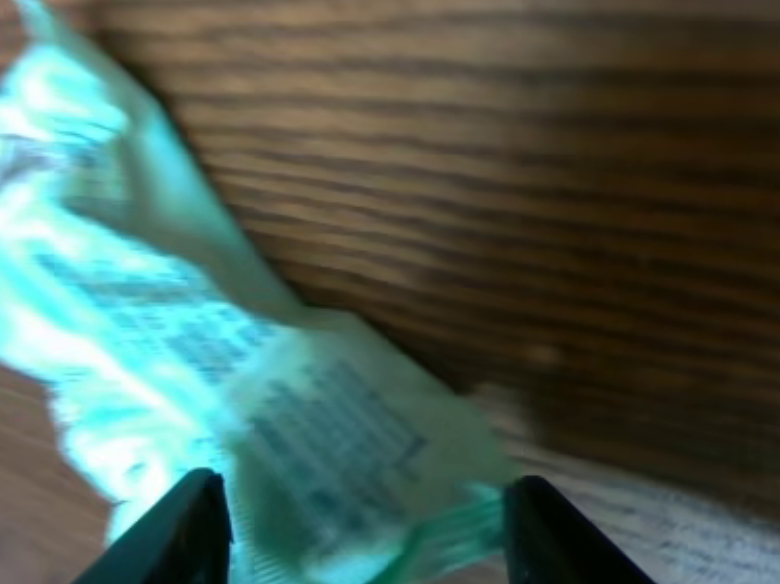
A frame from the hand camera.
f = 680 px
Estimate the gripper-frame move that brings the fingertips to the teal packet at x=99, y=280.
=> left by 4.6 cm, then up by 2.2 cm, then forward by 2.7 cm
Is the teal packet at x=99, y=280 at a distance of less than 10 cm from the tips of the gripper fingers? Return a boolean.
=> true
